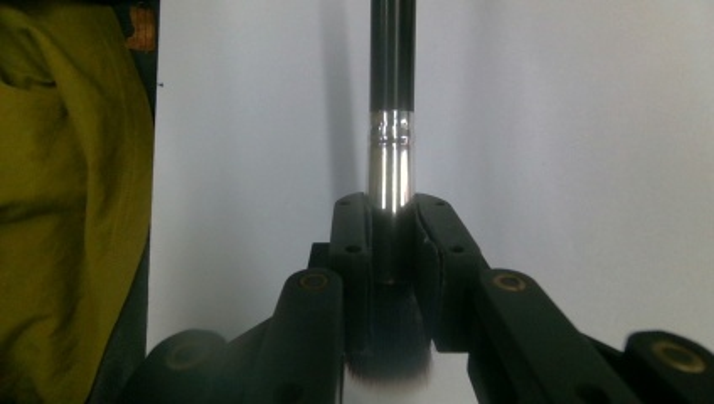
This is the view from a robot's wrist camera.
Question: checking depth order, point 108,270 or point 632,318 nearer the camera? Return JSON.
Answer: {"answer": "point 632,318"}

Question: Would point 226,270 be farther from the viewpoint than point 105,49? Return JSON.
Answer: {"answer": false}

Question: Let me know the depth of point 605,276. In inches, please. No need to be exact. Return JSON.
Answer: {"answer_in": 6}

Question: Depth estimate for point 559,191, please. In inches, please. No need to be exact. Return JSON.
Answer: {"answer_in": 6}

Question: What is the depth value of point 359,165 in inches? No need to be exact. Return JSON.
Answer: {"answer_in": 7}

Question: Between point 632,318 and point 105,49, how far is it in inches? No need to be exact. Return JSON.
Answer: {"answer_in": 14}

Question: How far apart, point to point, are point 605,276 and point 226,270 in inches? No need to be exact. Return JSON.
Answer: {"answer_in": 6}

